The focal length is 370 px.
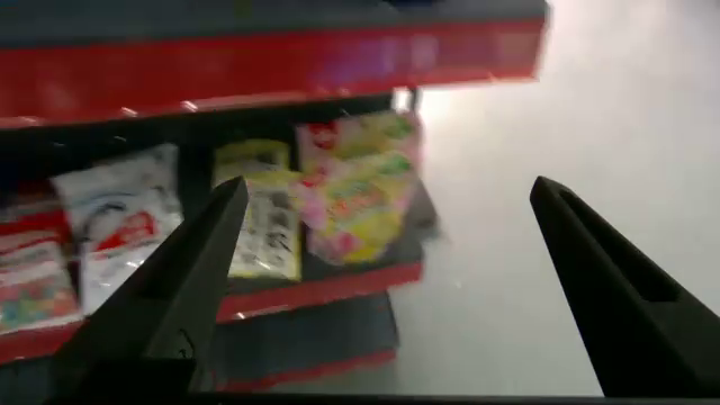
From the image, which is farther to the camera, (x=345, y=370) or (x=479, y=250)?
(x=479, y=250)

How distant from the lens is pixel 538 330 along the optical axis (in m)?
1.090

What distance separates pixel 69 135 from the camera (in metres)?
0.607

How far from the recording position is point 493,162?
1389 mm

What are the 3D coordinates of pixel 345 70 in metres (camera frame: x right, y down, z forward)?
(-0.010, -0.083, 0.230)

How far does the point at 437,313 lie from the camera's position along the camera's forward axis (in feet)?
3.538

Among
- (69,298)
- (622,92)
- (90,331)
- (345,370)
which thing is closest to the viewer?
(90,331)

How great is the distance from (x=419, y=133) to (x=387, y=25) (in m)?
0.289

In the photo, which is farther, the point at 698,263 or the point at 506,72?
the point at 698,263

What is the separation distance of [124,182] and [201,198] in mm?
117

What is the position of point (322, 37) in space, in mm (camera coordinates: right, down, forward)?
(-23, -98, 218)

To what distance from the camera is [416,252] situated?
0.622 meters

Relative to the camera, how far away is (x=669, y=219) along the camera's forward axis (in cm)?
135.3

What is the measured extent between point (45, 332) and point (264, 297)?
0.966 feet

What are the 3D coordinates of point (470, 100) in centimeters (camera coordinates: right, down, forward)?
(45.2, -42.9, 153.4)

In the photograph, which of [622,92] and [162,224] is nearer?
[162,224]

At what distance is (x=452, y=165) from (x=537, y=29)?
1.134 m

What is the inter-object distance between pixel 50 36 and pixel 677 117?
214.7cm

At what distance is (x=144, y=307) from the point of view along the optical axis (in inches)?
2.93

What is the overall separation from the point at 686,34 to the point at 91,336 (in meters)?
2.739

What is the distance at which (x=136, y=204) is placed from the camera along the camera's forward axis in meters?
0.568

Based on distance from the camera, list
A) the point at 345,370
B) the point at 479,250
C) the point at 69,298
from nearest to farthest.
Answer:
the point at 69,298, the point at 345,370, the point at 479,250

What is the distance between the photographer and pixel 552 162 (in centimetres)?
142.7
